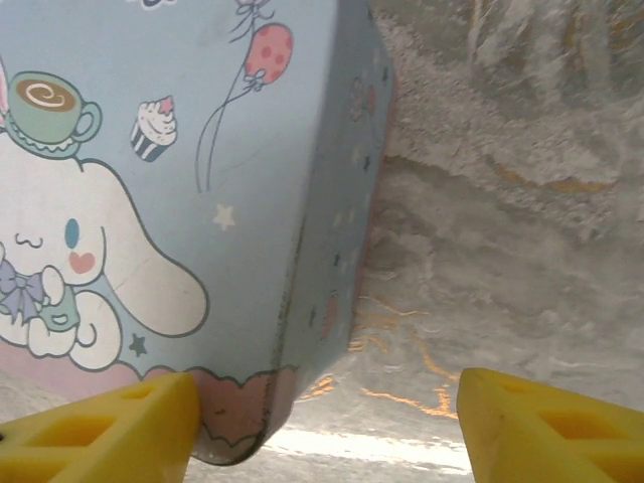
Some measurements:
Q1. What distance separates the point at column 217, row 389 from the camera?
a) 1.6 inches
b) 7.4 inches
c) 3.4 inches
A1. c)

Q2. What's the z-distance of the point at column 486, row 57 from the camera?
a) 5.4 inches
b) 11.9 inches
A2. a)

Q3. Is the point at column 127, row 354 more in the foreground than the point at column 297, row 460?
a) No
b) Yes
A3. b)

